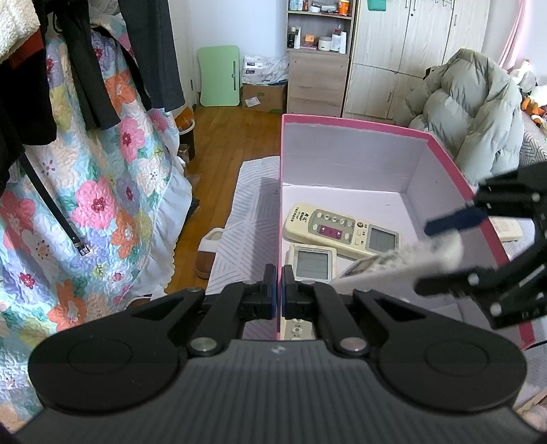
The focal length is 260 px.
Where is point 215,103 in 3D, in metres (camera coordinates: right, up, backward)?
(-0.575, 1.037, -2.257)

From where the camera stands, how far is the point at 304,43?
1671mm

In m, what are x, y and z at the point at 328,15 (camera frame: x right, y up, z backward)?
(0.385, 1.434, -1.434)

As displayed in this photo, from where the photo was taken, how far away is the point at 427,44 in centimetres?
138.3

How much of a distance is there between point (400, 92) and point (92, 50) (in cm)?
203.9

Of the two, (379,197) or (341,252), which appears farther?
(379,197)

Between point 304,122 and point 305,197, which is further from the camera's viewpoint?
point 305,197

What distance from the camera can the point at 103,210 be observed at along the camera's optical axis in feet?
1.98

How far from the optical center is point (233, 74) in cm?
203.6

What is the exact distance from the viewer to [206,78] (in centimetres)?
208.4

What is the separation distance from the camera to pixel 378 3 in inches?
48.21

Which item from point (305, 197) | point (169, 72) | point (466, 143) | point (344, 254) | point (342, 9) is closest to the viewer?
point (344, 254)

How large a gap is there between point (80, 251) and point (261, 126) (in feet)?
5.48

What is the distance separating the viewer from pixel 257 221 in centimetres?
31.3

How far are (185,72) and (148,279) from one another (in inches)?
69.74

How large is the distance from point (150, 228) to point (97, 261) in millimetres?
303

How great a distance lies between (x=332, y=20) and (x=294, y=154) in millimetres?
1918

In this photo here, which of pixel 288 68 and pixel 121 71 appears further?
pixel 288 68

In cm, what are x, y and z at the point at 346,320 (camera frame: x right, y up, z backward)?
(2.1, -3.2, -6.9)

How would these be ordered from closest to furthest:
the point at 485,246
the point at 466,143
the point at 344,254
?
1. the point at 485,246
2. the point at 344,254
3. the point at 466,143

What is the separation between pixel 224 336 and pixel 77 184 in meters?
0.67

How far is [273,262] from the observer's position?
10.67 inches

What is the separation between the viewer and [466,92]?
73.1 cm
